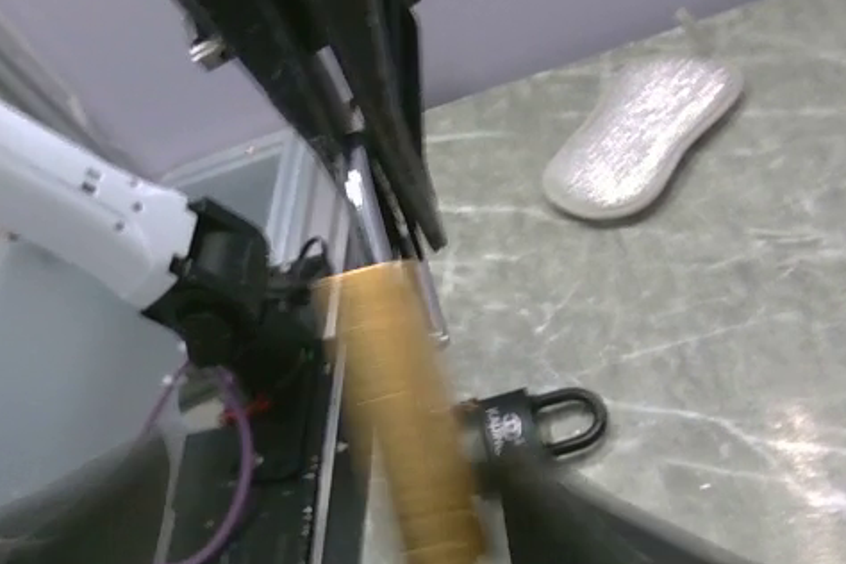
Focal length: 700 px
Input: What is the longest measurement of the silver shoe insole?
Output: Measured end to end, the silver shoe insole is approximately 14.7 cm.
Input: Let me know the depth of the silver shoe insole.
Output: The camera is separated from the silver shoe insole by 49.1 cm.
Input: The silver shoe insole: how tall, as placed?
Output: As it sits, the silver shoe insole is 1.8 cm tall.
